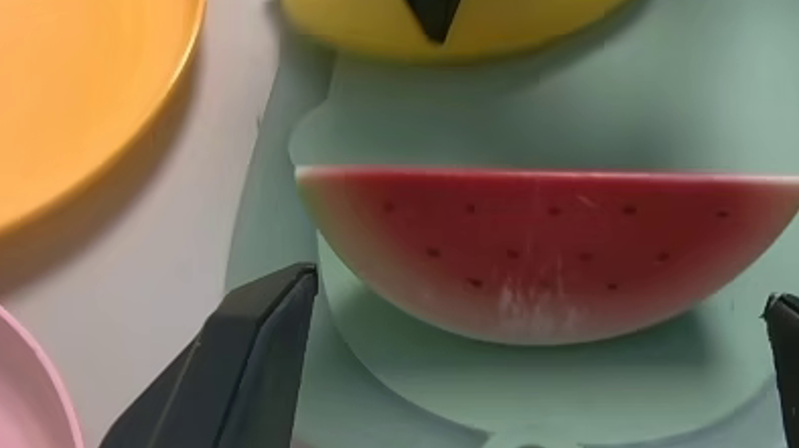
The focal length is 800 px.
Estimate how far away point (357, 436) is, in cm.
24.4
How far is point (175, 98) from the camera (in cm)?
30.8
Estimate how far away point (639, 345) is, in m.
0.249
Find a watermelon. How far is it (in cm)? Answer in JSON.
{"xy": [499, 256], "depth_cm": 20.7}
